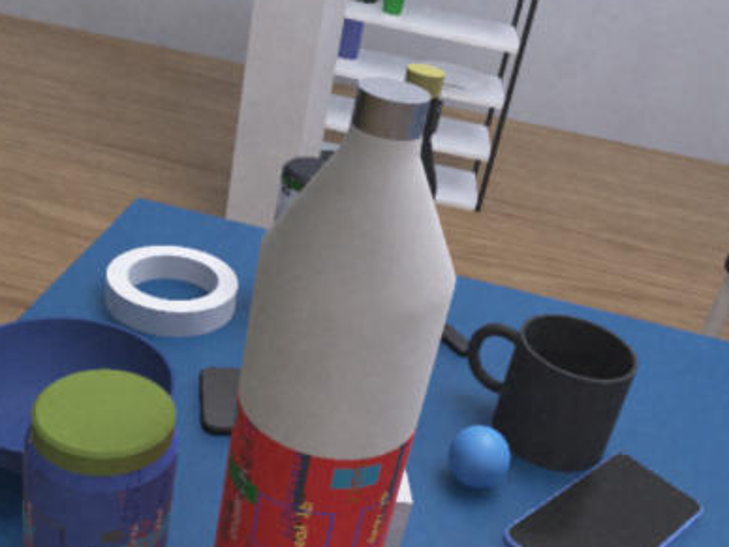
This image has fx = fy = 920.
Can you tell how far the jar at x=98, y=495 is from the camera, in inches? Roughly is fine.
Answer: 17
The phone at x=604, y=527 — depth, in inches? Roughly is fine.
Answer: 25
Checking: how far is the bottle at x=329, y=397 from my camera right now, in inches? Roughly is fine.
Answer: 15
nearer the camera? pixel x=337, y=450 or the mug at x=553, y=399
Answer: pixel x=337, y=450
